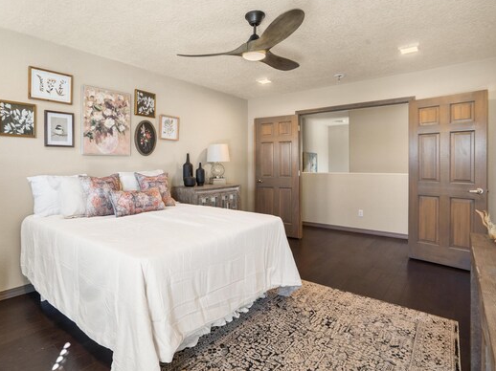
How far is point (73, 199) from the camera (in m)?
2.637
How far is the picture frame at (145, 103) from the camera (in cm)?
381.2
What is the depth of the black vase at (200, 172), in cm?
429.7
